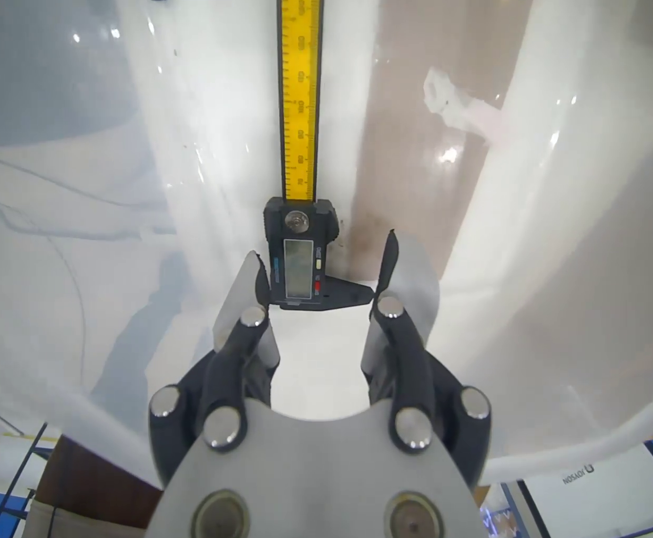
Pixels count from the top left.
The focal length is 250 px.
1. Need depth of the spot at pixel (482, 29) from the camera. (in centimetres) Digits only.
8.3
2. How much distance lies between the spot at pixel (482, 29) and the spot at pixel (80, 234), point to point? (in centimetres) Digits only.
21.0
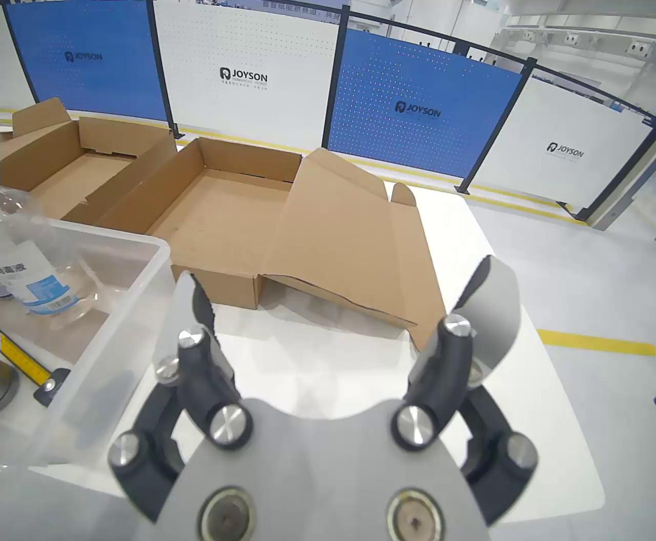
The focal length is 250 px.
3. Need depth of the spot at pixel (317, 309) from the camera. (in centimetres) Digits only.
32.8
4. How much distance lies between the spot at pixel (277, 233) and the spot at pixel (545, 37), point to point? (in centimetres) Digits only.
398.2
